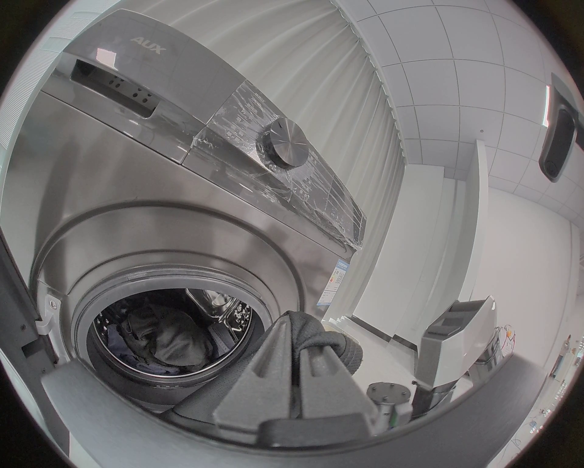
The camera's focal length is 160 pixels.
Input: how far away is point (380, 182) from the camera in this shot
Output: Point (380, 182) has a depth from the camera of 168 cm.
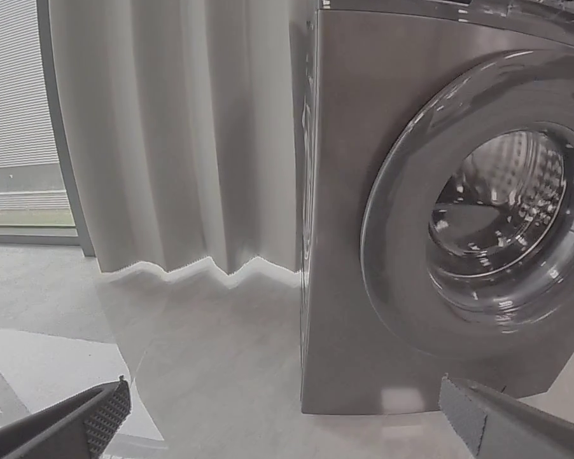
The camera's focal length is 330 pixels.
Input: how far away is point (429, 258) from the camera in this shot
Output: Point (429, 258) has a depth from the camera of 46 cm.
